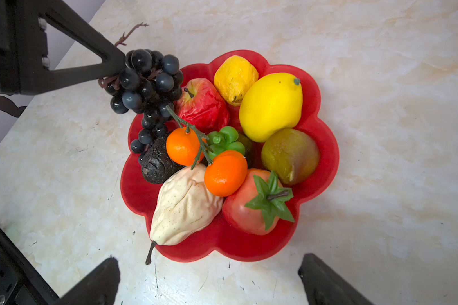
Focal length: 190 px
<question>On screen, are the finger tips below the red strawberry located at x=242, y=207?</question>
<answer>Yes.</answer>
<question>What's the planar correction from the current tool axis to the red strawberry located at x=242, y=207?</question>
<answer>The in-plane displacement from the gripper axis to the red strawberry located at x=242, y=207 amounts to 2.7cm right and 2.4cm down.</answer>
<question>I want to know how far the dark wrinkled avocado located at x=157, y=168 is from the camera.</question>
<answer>It's 21.6cm away.</answer>
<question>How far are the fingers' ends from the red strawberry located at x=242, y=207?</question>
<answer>My estimate: 8.0cm.</answer>
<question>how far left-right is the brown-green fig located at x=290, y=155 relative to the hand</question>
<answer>Estimate: 7.0cm right.</answer>
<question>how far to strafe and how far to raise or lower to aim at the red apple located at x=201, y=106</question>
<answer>Shift it 1.2cm left and 4.0cm up.</answer>
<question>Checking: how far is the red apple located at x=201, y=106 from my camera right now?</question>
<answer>23.0cm from the camera.</answer>
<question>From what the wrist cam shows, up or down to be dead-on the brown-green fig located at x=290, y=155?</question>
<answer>Up from the camera's view.</answer>
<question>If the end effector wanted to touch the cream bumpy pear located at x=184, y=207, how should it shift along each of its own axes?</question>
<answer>The gripper should go 2.7cm left, 3.5cm down and 8.4cm forward.</answer>
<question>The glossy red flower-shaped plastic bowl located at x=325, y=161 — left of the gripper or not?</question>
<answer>no</answer>
